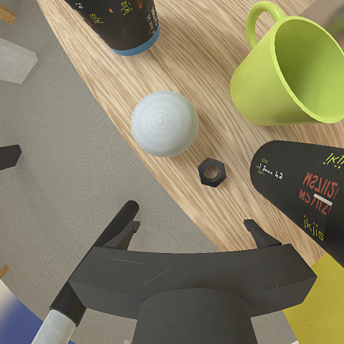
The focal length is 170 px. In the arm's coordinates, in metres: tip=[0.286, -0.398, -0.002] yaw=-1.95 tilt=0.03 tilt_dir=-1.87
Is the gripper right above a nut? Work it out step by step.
Nut: at (215, 179)
Going straight down, the gripper lands at: (190, 207)
Gap right in the picture ≈ 0.024 m
Gap up in the picture ≈ 0.033 m
Picture right, in the arm's axes = (cos(yaw), sin(yaw)) = (cos(-1.95), sin(-1.95)) = (-0.370, -0.929)
Picture up, in the arm's axes = (-sin(yaw), cos(yaw)) = (0.929, -0.370)
Move = gap right · picture right + gap up · picture up = 0.024 · (-0.370, -0.929) + 0.033 · (0.929, -0.370) = (0.022, -0.035) m
Target = tip + move = (0.286, -0.398) + (0.022, -0.035) = (0.308, -0.433) m
Length of the move = √(0.022² + (-0.035)²) = 0.041 m
Lined up (within 0.02 m)? 0.041 ≥ 0.02, so no
